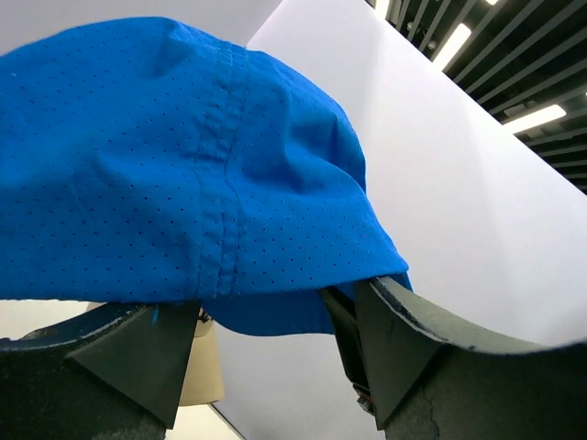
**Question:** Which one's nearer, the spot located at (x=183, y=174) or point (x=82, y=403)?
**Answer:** point (x=82, y=403)

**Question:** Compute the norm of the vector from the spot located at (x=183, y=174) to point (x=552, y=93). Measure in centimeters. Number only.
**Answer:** 322.2

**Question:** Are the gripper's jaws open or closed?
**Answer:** Open, with a gap between them

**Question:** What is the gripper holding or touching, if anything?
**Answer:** Blue fabric with tiny holes

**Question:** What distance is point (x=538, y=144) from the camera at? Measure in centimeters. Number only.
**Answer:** 318.0

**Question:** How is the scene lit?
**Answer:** It is brightly lit, with glowing strip lights on the ceiling.

